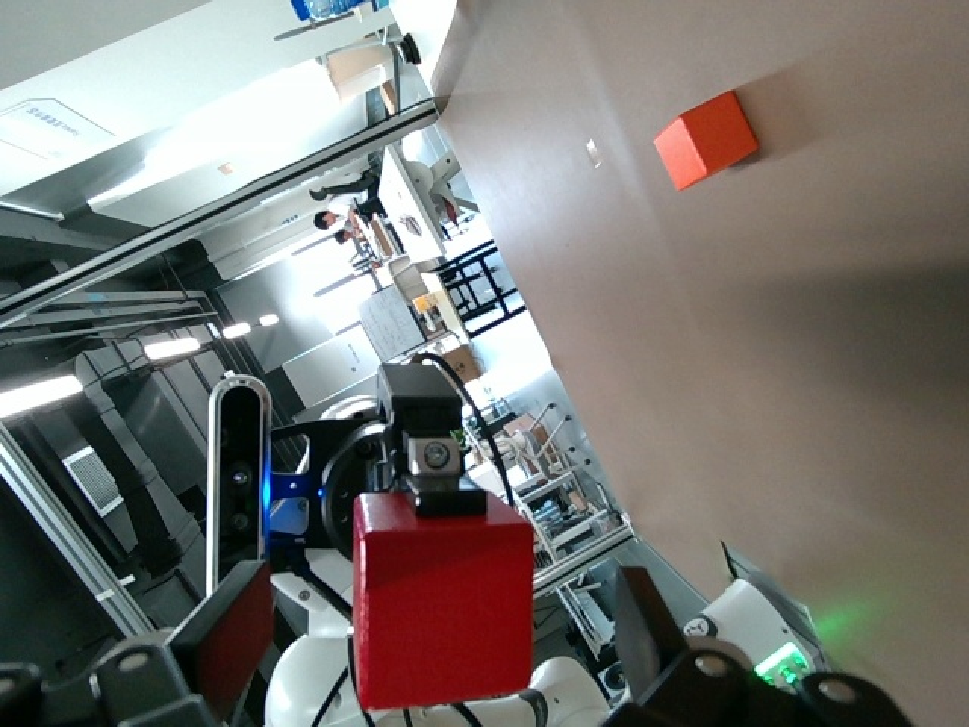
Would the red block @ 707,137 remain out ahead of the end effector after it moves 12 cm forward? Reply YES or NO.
YES.
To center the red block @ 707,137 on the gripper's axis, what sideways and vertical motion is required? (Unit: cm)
Right 17.5 cm, up 19.6 cm.
